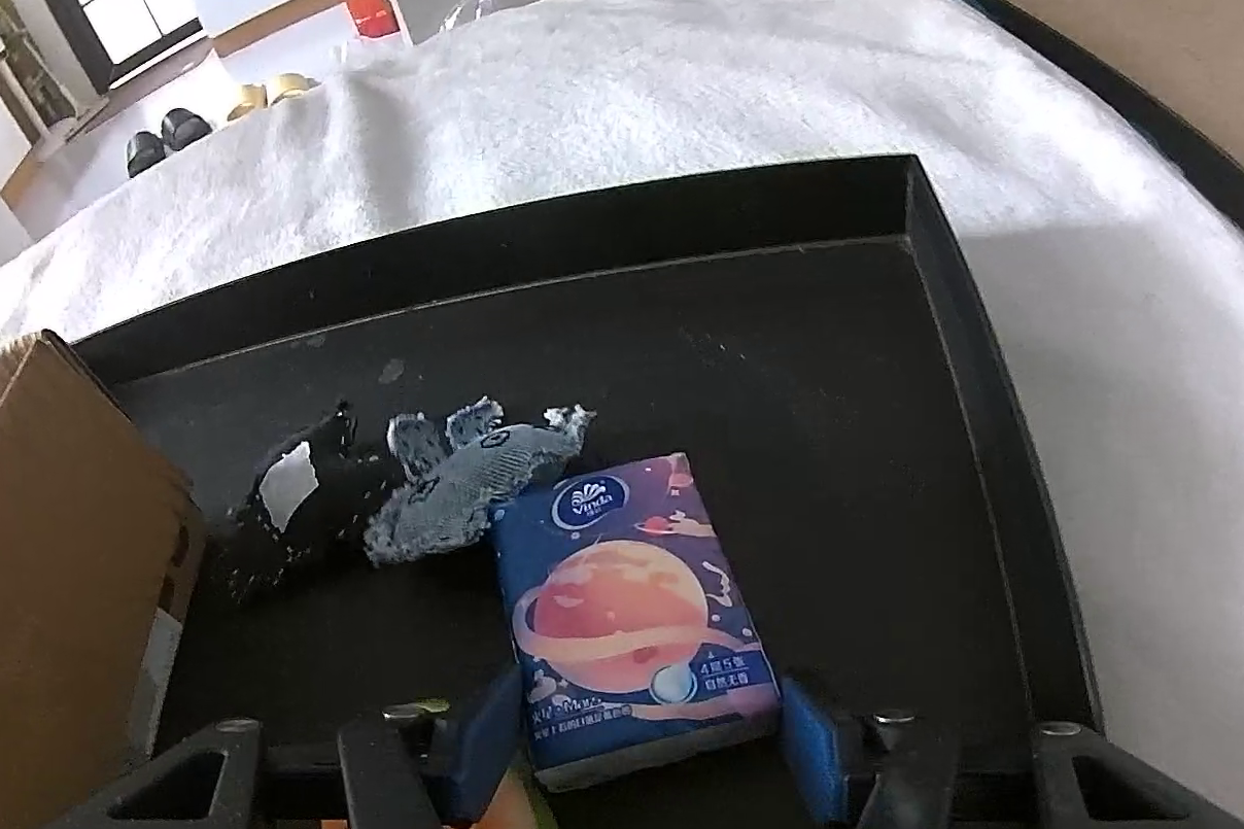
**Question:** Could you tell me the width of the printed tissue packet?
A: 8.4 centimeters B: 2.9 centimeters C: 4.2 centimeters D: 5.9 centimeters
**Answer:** C

